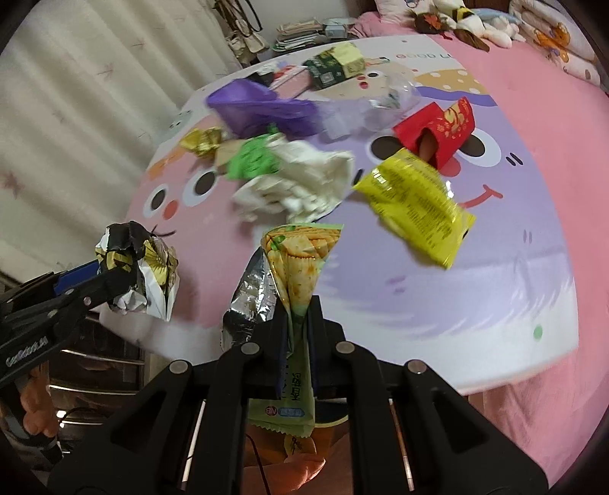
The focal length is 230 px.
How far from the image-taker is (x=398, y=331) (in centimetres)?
15.4

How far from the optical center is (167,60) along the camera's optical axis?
0.484m

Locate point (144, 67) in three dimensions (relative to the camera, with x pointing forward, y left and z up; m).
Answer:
(0.406, 0.430, 0.475)

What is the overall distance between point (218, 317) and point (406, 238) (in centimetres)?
19.0

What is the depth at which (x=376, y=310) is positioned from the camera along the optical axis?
0.168 m

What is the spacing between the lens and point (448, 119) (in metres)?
0.163

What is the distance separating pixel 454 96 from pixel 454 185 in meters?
0.173

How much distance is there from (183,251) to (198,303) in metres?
0.077

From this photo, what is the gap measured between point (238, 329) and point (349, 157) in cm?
15.1

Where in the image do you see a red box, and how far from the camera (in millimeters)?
[437, 129], 162 millimeters

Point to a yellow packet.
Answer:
(414, 205)

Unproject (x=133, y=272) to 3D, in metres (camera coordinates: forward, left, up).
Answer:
(0.137, 0.121, -0.025)

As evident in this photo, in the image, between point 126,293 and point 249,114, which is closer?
point 126,293

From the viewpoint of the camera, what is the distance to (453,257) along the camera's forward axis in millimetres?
157

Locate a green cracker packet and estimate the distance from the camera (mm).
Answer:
(297, 266), 105 mm

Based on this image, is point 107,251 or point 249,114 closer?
point 107,251

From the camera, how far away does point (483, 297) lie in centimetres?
13.7

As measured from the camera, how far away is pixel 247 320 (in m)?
0.110

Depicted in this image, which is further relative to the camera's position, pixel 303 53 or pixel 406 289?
pixel 303 53

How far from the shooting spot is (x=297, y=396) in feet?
0.318
